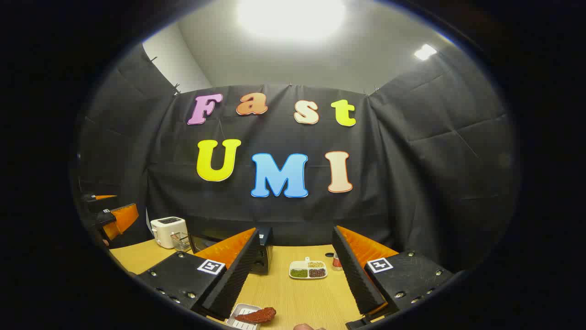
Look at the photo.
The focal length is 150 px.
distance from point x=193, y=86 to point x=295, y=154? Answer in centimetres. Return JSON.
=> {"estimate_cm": 218.1}
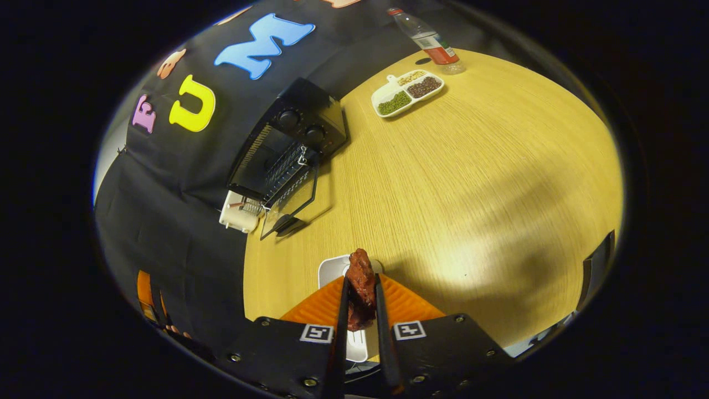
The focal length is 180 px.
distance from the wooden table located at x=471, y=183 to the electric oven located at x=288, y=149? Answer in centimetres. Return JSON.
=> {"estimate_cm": 50.3}
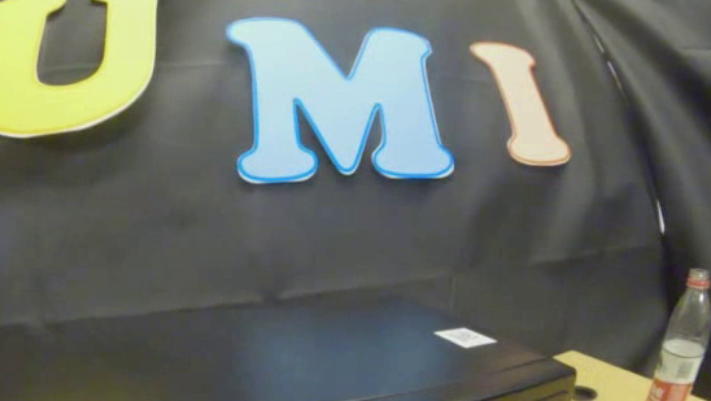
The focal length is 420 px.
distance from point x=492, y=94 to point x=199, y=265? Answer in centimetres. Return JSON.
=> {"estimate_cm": 65.4}
